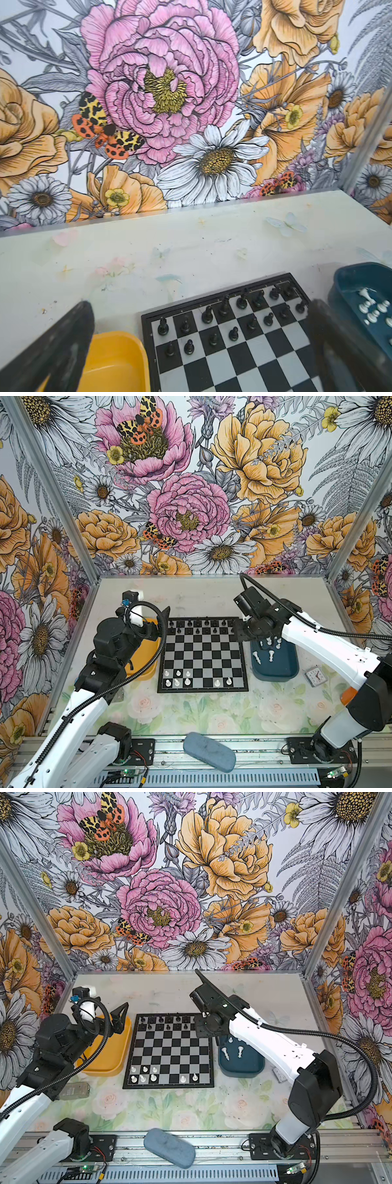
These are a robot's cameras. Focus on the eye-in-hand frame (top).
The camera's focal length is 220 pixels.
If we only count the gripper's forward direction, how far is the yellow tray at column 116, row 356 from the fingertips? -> ~128 millimeters
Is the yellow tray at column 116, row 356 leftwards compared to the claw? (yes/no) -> yes
